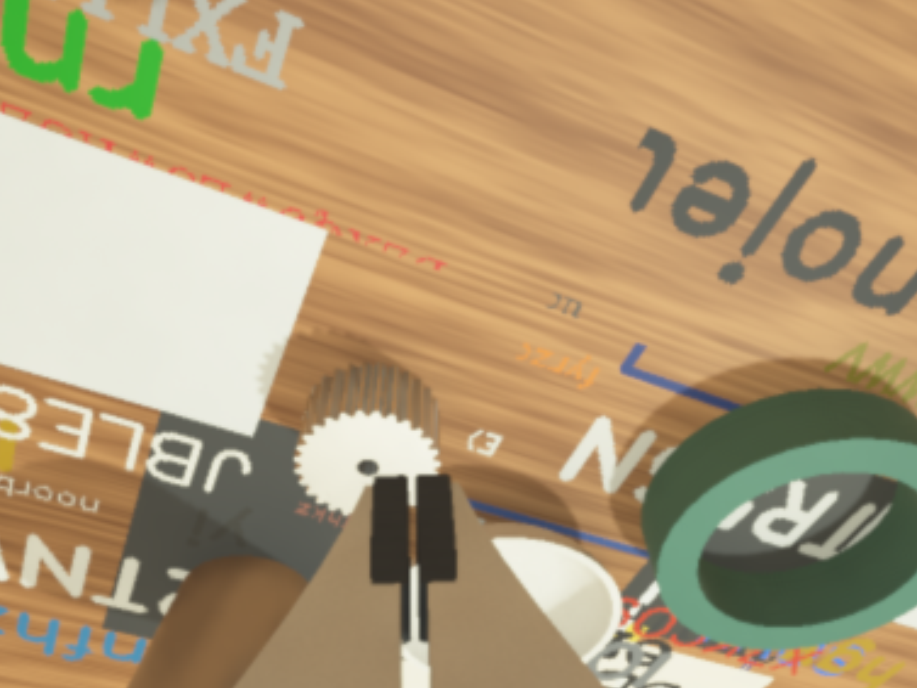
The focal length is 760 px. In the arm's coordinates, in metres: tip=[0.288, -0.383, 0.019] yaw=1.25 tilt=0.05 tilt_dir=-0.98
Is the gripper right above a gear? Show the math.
Gear: pixel (366, 433)
Going straight down, the gripper lands at: (419, 215)
Error right in the image ~ -0.016 m
Error up in the image ~ -0.057 m
Image right, in the arm's axes = (cos(yaw), sin(yaw)) = (cos(1.25), sin(1.25)) = (0.315, 0.949)
Image up, in the arm's axes = (-sin(yaw), cos(yaw)) = (-0.949, 0.315)
Move = error right * image right + error up * image up = -0.016 * (0.315, 0.949) + (-0.057) * (-0.949, 0.315) = (0.049, -0.033) m
Target = tip + move = (0.288, -0.383) + (0.049, -0.033) = (0.337, -0.416) m
Distance to move = sqrt(0.049**2 + (-0.033)**2) = 0.059 m
Lined up (within 0.02 m)? 0.059 >= 0.02, so no
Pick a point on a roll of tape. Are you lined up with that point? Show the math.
Roll of tape: pixel (835, 582)
Going straight down, the gripper lands at: (419, 215)
Error right in the image ~ 0.151 m
Error up in the image ~ -0.141 m
Image right, in the arm's axes = (cos(yaw), sin(yaw)) = (cos(1.25), sin(1.25)) = (0.315, 0.949)
Image up, in the arm's axes = (-sin(yaw), cos(yaw)) = (-0.949, 0.315)
Move = error right * image right + error up * image up = 0.151 * (0.315, 0.949) + (-0.141) * (-0.949, 0.315) = (0.181, 0.099) m
Target = tip + move = (0.288, -0.383) + (0.181, 0.099) = (0.469, -0.284) m
Distance to move = sqrt(0.181**2 + 0.099**2) = 0.206 m
Lined up (within 0.02 m)? 0.206 >= 0.02, so no
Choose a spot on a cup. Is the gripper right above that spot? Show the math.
Cup: pixel (193, 662)
Going straight down, the gripper lands at: (419, 215)
Error right in the image ~ -0.071 m
Error up in the image ~ -0.131 m
Image right, in the arm's axes = (cos(yaw), sin(yaw)) = (cos(1.25), sin(1.25)) = (0.315, 0.949)
Image up, in the arm's axes = (-sin(yaw), cos(yaw)) = (-0.949, 0.315)
Move = error right * image right + error up * image up = -0.071 * (0.315, 0.949) + (-0.131) * (-0.949, 0.315) = (0.102, -0.109) m
Target = tip + move = (0.288, -0.383) + (0.102, -0.109) = (0.390, -0.492) m
Distance to move = sqrt(0.102**2 + (-0.109)**2) = 0.149 m
Lined up (within 0.02 m)? 0.149 >= 0.02, so no
